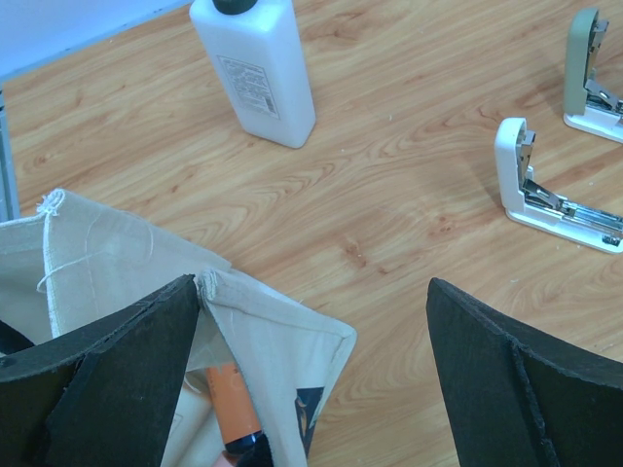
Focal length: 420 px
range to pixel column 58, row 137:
51.0 cm.
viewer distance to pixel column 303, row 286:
40.1 cm.
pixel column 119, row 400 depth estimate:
8.8 cm.
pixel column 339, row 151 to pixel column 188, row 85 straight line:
21.2 cm.
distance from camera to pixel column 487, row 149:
42.7 cm.
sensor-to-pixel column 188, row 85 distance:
51.3 cm.
